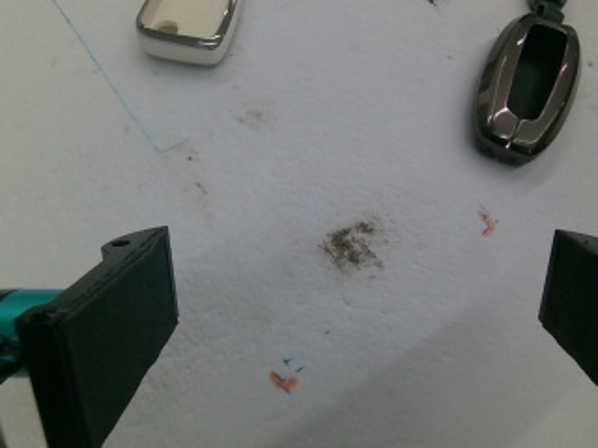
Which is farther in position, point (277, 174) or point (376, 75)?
point (376, 75)

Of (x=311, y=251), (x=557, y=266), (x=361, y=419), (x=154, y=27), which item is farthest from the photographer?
(x=154, y=27)

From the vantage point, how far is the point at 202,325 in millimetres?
140

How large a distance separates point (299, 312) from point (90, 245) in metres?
0.081

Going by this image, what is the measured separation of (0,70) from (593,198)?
269 mm

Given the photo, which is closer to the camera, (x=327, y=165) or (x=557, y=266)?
(x=557, y=266)

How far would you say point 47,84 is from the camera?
187mm

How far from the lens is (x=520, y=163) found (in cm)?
17.2

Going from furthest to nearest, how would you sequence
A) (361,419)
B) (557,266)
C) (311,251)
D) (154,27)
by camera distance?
(154,27), (311,251), (361,419), (557,266)

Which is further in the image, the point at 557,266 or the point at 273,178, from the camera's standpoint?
the point at 273,178

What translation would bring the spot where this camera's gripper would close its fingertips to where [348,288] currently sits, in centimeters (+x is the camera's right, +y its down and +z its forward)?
(0.3, 1.6, 3.3)

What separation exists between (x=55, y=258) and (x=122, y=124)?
0.208ft

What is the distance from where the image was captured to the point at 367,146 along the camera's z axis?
0.175m

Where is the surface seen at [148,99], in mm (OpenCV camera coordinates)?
(-67, -56, 184)

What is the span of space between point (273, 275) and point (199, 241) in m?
0.031

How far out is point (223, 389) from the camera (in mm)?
131

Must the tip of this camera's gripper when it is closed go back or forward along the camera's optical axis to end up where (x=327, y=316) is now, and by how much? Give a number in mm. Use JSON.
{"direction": "forward", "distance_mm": 29}

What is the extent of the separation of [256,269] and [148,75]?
0.110 metres

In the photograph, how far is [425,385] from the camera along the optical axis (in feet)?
0.432

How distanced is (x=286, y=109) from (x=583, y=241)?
0.431 feet

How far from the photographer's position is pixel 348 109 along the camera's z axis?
0.184m

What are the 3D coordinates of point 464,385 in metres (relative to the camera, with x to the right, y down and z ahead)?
(0.055, 0.054, 0.131)

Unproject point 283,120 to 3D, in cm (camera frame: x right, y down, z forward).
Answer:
(-0.7, -4.6, 18.0)

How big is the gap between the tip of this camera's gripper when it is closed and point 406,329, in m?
0.046

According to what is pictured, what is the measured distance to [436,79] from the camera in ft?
0.636

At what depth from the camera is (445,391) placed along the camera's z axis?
0.131m

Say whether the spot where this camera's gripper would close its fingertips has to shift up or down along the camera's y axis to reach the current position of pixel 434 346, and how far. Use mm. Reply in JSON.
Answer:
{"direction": "down", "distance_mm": 35}
